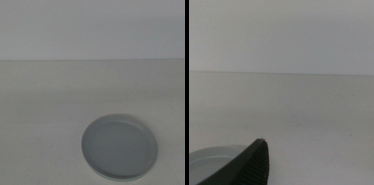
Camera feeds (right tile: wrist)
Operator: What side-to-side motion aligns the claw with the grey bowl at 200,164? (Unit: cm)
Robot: left: 21.8 cm
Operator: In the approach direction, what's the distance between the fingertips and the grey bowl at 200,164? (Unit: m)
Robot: around 0.263 m
